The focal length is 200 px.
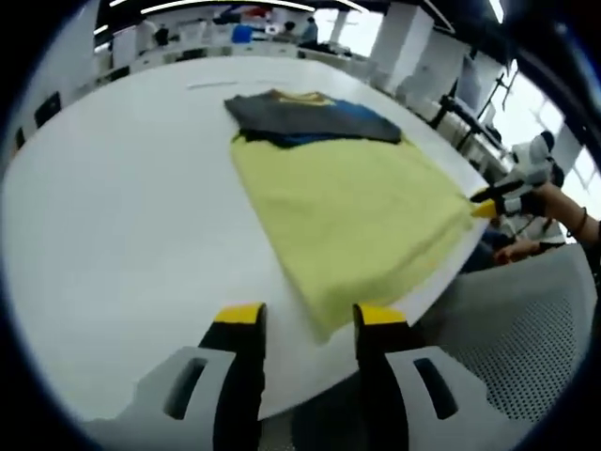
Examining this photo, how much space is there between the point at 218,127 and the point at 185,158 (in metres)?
0.082

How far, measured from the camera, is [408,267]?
16.3 centimetres

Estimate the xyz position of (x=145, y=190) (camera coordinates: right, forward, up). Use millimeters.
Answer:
(-163, 149, 32)

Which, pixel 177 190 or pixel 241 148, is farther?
pixel 241 148

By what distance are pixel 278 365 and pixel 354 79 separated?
3.350ft

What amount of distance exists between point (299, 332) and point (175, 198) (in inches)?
6.02

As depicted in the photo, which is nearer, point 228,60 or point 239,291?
point 239,291

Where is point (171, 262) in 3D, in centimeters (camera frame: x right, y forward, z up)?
(-10.0, 11.9, -3.0)

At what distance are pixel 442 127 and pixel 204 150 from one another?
2074 mm

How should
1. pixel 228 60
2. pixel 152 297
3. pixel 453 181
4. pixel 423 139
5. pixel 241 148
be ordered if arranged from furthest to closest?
1. pixel 228 60
2. pixel 423 139
3. pixel 453 181
4. pixel 241 148
5. pixel 152 297

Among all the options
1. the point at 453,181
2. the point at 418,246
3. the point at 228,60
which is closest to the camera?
the point at 418,246

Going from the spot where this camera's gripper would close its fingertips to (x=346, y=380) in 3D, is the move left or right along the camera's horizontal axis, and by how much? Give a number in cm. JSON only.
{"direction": "right", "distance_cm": 2.7}

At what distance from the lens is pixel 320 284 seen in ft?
0.433

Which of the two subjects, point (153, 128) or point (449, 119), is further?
point (449, 119)

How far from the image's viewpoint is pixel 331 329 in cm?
11.7

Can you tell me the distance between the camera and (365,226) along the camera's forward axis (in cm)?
18.0

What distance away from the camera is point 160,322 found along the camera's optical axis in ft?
0.300

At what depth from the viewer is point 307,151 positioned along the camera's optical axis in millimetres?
238

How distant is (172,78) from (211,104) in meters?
0.389

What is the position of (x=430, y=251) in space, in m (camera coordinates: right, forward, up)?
(0.131, 0.183, -0.032)

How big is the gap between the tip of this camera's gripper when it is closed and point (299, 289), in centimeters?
0.9

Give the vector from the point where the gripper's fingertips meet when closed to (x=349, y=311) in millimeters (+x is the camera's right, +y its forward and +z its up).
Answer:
(32, 3, -12)

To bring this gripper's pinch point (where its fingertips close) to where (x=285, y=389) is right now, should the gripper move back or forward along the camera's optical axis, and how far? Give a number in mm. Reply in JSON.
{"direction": "back", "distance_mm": 35}

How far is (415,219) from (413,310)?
4.24 inches

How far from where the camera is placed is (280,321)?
0.382 ft

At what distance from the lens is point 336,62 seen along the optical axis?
2.000 m

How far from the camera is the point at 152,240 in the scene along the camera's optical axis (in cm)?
12.4
